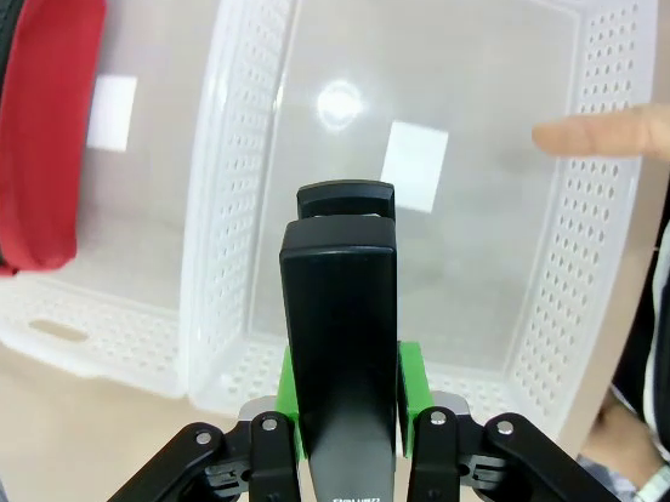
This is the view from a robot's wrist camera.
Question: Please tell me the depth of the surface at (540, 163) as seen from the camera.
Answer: 25.5 cm

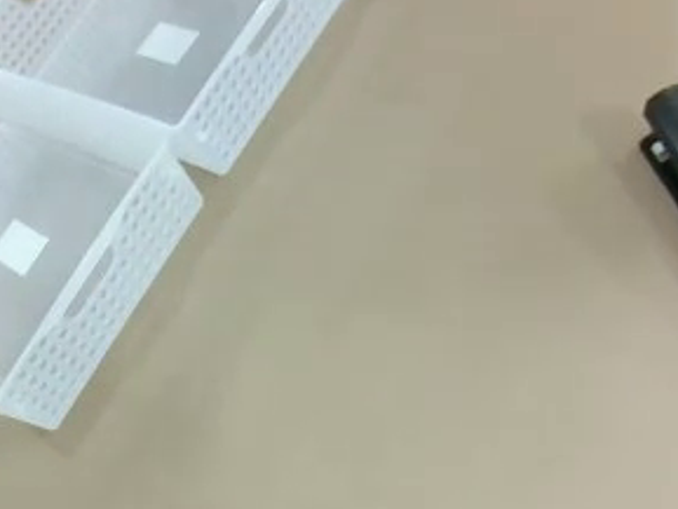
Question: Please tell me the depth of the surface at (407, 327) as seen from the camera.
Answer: 49.6 cm

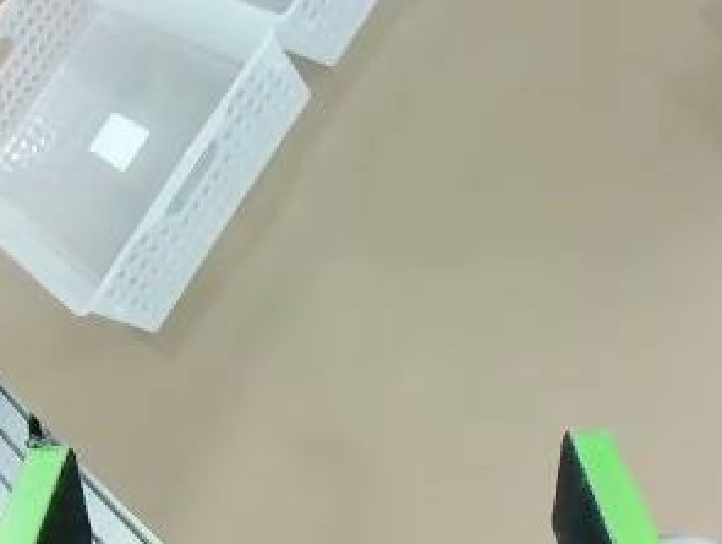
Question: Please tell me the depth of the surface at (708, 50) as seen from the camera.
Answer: 47.7 cm

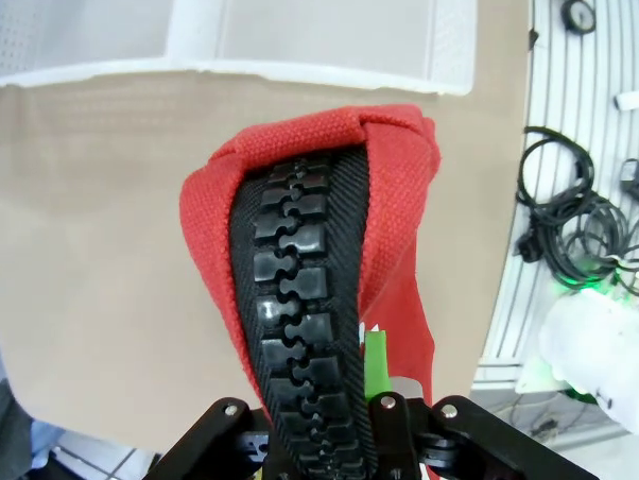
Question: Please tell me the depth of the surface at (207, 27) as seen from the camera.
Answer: 27.3 cm

